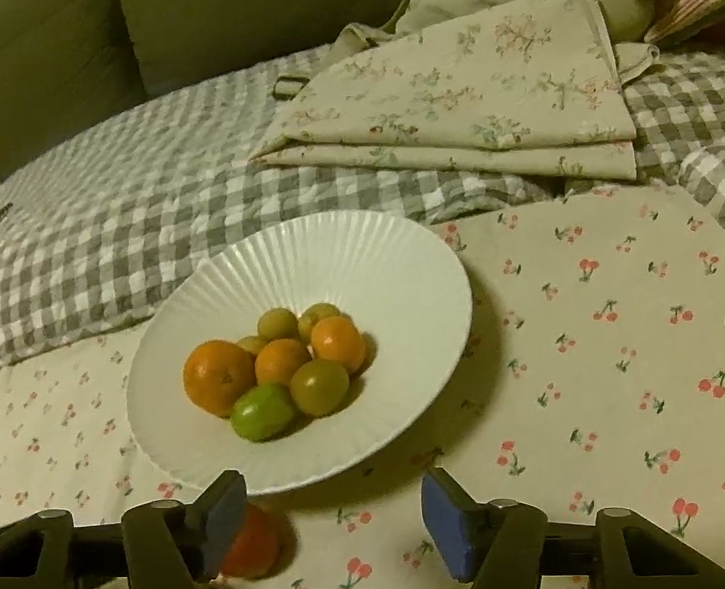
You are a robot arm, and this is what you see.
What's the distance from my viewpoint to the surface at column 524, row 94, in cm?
Its depth is about 39.2cm.

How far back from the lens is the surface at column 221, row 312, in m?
0.346m.

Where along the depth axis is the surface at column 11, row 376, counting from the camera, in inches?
16.4in.

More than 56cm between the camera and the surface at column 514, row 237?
No

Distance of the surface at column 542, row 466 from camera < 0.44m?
Yes

